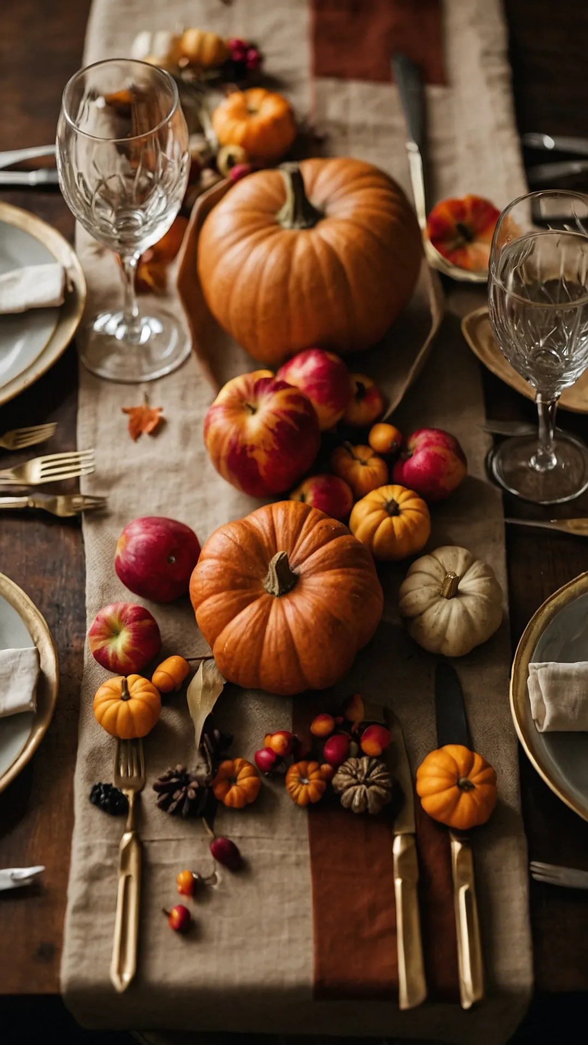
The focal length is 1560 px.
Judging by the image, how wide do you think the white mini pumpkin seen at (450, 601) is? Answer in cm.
About 6.7 centimeters, judging by the image.

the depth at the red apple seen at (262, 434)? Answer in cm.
Close to 99.9 centimeters.

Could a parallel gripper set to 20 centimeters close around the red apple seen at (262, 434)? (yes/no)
Yes.

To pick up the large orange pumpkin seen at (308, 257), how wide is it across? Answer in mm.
Maybe 159 millimeters.

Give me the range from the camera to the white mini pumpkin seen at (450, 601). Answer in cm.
Roughly 95.1 centimeters from the viewpoint.

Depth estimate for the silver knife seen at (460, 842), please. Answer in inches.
Approximately 34.6 inches.

